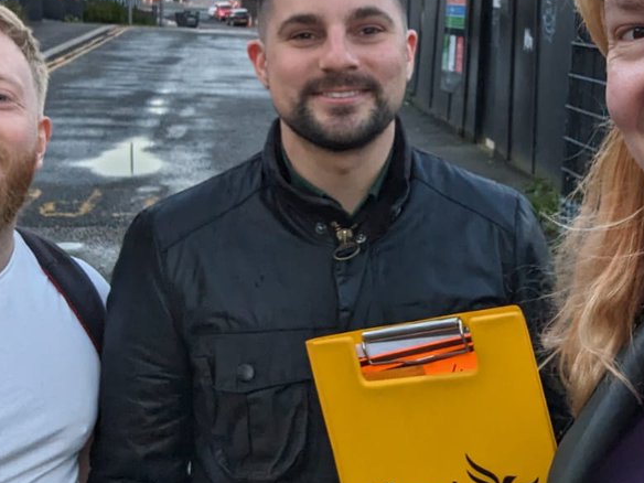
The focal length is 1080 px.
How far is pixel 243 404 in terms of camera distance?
231cm

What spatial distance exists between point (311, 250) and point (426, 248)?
9.8 inches

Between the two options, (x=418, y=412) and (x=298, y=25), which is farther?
(x=298, y=25)

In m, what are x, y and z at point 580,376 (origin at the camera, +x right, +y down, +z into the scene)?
(0.42, 0.22, 1.73)

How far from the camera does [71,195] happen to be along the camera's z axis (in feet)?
34.3

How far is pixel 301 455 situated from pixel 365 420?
53cm

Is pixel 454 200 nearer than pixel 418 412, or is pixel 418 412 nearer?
pixel 418 412

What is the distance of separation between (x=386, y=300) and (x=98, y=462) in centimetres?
70

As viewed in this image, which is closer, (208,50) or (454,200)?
(454,200)

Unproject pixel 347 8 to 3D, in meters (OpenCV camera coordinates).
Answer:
(0.06, -0.54, 2.47)

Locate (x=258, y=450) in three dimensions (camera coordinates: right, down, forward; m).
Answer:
(-0.13, 0.43, 2.30)

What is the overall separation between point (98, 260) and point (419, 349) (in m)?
6.55

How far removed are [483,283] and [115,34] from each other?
35929 mm

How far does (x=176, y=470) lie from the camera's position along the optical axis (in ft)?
7.83

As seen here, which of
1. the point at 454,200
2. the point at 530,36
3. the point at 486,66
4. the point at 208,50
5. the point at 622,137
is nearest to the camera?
the point at 622,137

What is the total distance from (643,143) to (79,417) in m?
1.37

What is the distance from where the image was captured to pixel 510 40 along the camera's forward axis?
1151 centimetres

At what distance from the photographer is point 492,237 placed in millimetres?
2399

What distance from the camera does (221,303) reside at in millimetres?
2323

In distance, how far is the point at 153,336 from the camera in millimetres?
2320

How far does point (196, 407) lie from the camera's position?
7.80 feet

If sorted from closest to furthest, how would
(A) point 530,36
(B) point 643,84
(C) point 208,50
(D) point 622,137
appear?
1. (B) point 643,84
2. (D) point 622,137
3. (A) point 530,36
4. (C) point 208,50

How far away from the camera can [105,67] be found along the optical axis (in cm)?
2413
